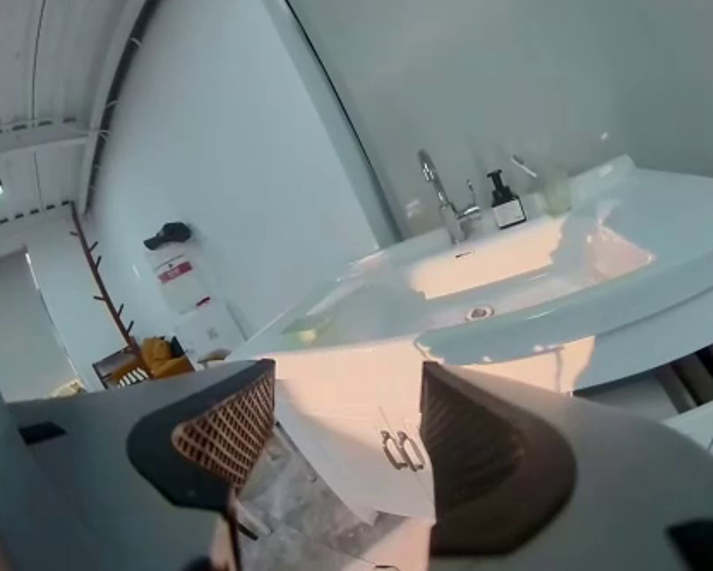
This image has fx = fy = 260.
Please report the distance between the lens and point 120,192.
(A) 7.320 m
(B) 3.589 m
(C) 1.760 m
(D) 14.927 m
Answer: (C)
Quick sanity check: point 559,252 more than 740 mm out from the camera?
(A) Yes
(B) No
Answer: (B)
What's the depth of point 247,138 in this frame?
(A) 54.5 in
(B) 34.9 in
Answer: (B)
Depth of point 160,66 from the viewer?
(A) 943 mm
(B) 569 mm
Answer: (A)
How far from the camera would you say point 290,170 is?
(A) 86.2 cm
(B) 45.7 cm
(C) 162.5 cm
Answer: (A)
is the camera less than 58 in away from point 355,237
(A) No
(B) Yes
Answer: (B)
